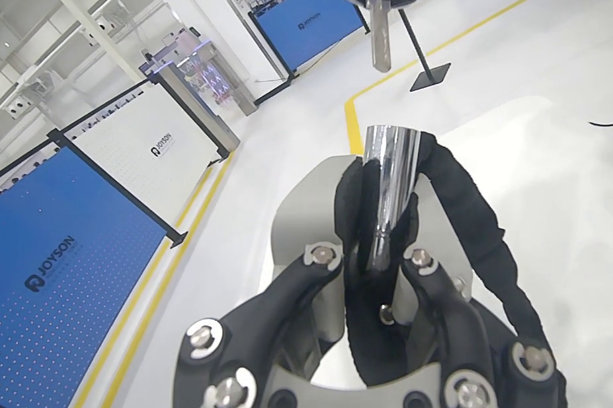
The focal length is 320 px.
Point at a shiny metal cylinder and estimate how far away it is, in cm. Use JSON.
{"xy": [389, 160], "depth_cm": 10.8}
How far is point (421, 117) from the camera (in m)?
2.095
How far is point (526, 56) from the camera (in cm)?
198.8
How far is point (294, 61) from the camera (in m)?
5.154
